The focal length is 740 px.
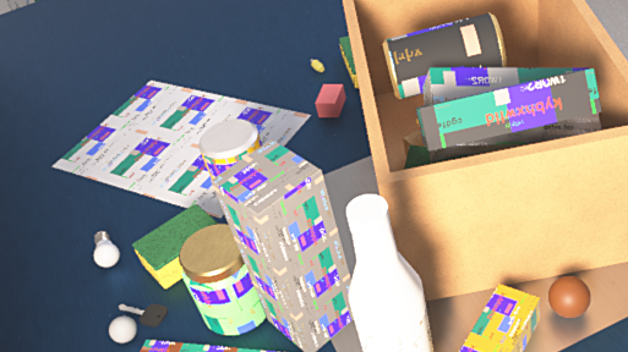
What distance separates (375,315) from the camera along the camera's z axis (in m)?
0.570

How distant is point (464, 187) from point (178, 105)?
1.900 ft

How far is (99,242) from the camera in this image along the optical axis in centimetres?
88.4

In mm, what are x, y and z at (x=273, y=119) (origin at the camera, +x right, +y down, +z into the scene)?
(-55, -79, 1036)

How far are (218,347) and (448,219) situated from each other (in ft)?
0.874

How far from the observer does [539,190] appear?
0.655 m

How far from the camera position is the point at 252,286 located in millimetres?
736

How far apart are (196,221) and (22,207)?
0.286 m

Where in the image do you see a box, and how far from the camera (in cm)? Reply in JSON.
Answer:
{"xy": [288, 242], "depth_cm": 63.6}

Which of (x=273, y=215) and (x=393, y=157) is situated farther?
(x=393, y=157)

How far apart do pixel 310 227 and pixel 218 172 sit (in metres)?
0.203

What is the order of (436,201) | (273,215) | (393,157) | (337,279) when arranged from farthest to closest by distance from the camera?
(393,157) > (337,279) > (436,201) > (273,215)

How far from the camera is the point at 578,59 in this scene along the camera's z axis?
812 millimetres

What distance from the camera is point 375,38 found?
0.965m

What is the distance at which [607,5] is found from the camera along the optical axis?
269.9 cm

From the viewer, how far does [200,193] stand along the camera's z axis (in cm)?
94.8

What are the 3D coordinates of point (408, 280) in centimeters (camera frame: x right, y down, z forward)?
(7.3, 8.1, 56.8)

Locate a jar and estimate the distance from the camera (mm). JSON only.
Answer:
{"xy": [220, 281], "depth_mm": 715}

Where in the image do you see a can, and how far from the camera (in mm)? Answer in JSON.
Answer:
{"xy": [443, 51], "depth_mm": 760}
